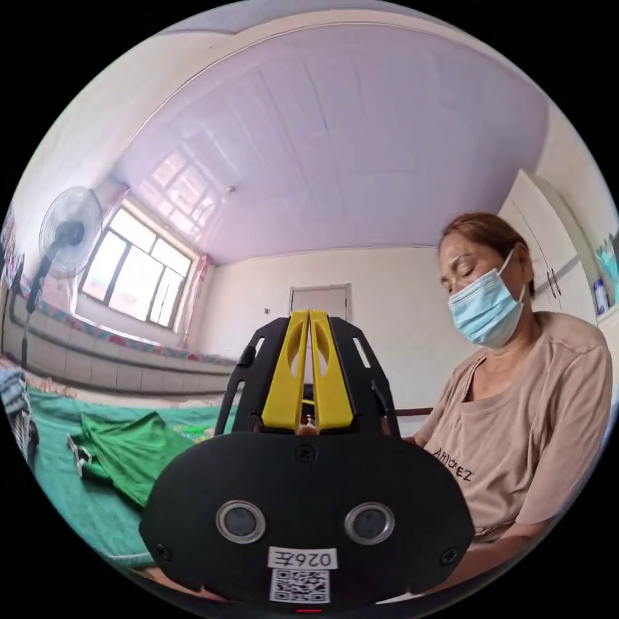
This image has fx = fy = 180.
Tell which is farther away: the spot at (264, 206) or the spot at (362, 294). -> spot at (362, 294)
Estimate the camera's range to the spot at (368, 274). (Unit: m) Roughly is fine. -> 4.2
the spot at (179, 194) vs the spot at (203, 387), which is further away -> spot at (179, 194)
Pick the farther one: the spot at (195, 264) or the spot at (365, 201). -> spot at (195, 264)
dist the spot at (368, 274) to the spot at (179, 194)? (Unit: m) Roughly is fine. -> 4.8
